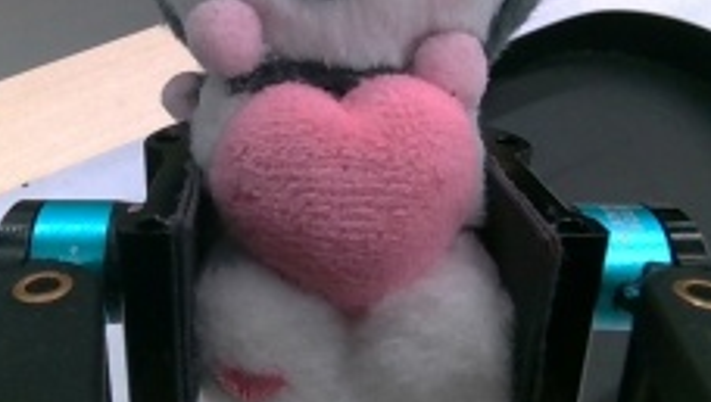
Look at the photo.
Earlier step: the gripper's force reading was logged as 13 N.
Is pixel (91, 129) located more distant from the camera compared to pixel (91, 310)? (Y/N)
Y

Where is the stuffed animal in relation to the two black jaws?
It is between the two black jaws.

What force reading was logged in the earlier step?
13 N

How much distance separates the camera from the plush toy at (338, 4), in inches?
2.5

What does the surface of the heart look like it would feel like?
Soft and fuzzy, with faint ridges

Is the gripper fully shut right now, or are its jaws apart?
The gripper is open, with its jaws apart around something.

